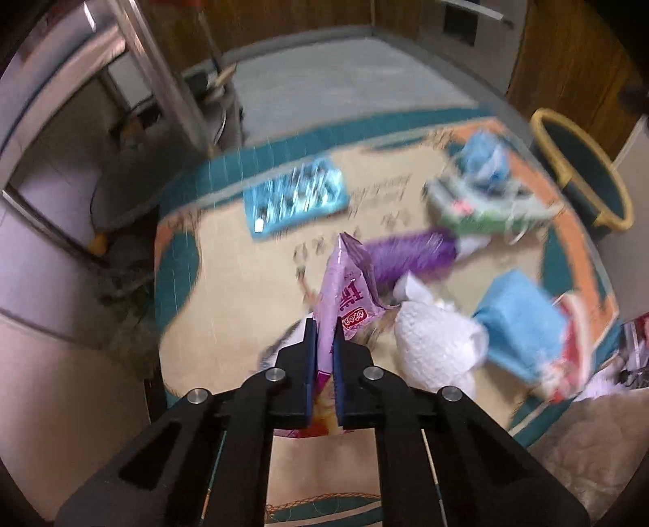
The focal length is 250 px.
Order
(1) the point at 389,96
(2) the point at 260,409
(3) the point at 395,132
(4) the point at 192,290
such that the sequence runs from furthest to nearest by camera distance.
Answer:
(1) the point at 389,96 > (3) the point at 395,132 > (4) the point at 192,290 > (2) the point at 260,409

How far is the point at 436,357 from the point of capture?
118 mm

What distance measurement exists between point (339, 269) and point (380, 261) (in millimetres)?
74

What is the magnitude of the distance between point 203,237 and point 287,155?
131mm

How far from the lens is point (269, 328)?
0.632ft

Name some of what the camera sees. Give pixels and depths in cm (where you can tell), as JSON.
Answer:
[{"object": "blue mask", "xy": [521, 324], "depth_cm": 12.8}, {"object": "purple tube", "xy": [410, 256], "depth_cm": 17.7}, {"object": "bin", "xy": [584, 162]}, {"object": "cushion", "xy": [592, 449]}, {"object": "blister pack", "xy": [294, 199], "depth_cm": 22.9}, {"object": "white tissue", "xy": [436, 345], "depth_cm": 12.0}]

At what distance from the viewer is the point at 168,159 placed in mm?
314

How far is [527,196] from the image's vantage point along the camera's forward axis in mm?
183

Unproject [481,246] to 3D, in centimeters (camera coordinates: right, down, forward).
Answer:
(14.0, -1.7, 18.6)

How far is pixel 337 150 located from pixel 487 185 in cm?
16.7

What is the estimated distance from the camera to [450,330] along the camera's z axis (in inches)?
4.72

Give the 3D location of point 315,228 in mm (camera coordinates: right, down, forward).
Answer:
(-6, -34, 226)

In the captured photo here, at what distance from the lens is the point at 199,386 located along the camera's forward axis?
0.577ft

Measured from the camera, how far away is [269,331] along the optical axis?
192 millimetres

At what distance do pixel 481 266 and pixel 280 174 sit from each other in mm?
222

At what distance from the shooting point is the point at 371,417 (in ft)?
0.207

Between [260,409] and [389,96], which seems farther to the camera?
[389,96]

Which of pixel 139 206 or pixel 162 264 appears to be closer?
pixel 162 264
